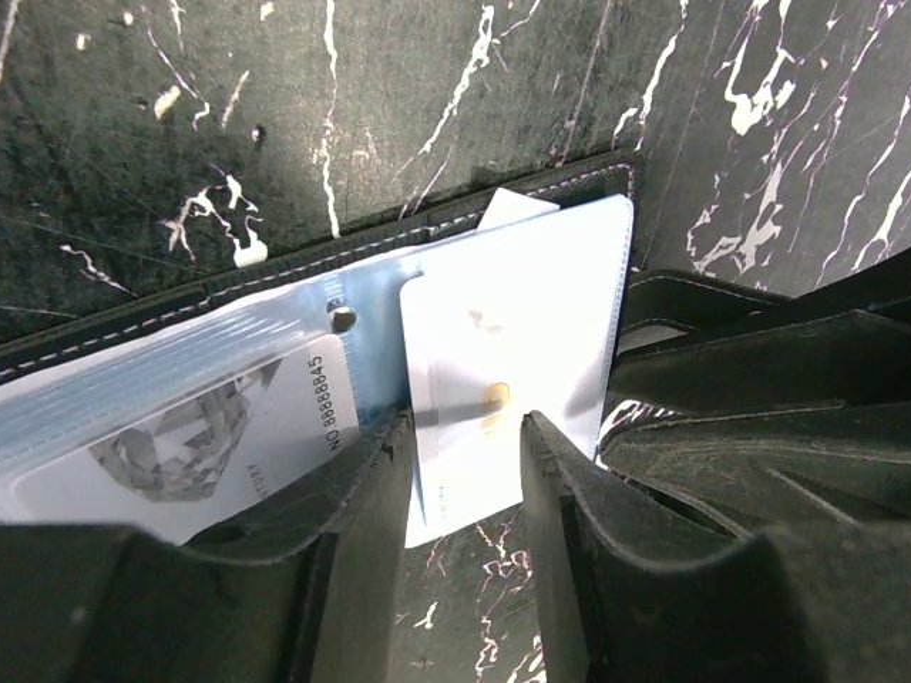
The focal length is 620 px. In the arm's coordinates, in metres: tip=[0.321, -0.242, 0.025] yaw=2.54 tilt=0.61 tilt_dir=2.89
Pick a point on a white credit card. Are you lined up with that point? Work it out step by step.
White credit card: pixel (201, 461)
Spot straight below the gripper: (463, 420)
Offset right in the picture ≈ -0.056 m
Offset up in the picture ≈ 0.026 m, after correcting for the viewing angle (in raw pixels, the point is below the landing spot)
Picture right, in the arm's axes = (cos(yaw), sin(yaw)) = (cos(2.54), sin(2.54)) = (-0.824, 0.566)
Picture up, in the arm's axes = (-sin(yaw), cos(yaw)) = (-0.566, -0.824)
Move = offset right · picture right + offset up · picture up = -0.056 · (-0.824, 0.566) + 0.026 · (-0.566, -0.824) = (0.031, -0.053) m
Target = tip + move = (0.321, -0.242) + (0.031, -0.053) = (0.352, -0.295) m
Distance to move = √(0.031² + (-0.053)²) = 0.061 m
Lined up (within 0.02 m)? 0.061 ≥ 0.02, so no
